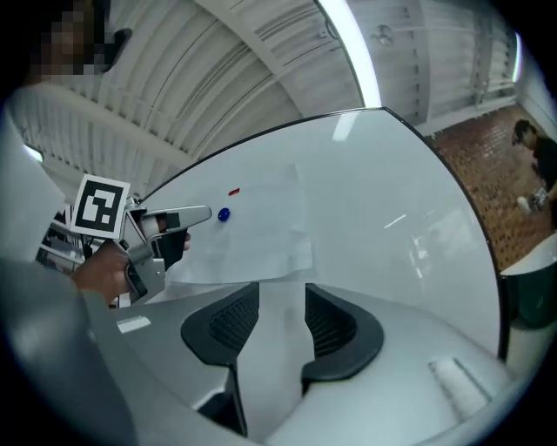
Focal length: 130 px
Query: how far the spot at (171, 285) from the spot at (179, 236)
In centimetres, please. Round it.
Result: 18 centimetres
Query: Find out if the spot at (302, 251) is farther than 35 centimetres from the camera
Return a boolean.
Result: false
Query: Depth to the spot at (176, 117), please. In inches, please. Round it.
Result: 39 inches
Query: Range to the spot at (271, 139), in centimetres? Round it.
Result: 34 centimetres
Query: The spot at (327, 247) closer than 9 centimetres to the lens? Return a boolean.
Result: false
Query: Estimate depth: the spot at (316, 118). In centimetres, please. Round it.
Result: 34 centimetres
